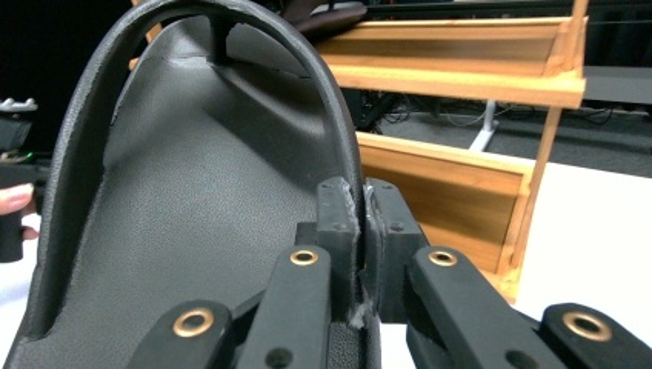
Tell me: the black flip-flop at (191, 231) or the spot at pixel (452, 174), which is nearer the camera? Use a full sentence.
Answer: The nearer to the camera, of the black flip-flop at (191, 231) and the spot at pixel (452, 174), is the black flip-flop at (191, 231).
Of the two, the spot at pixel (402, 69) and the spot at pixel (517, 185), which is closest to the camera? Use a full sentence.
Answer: Between the spot at pixel (402, 69) and the spot at pixel (517, 185), the one closer to the camera is the spot at pixel (402, 69).
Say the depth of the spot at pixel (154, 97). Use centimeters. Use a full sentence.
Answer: The estimated depth of the spot at pixel (154, 97) from the camera is 18.5 cm.
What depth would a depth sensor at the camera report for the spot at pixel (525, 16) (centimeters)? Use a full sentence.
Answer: The camera sees the spot at pixel (525, 16) at a depth of 109.3 cm.
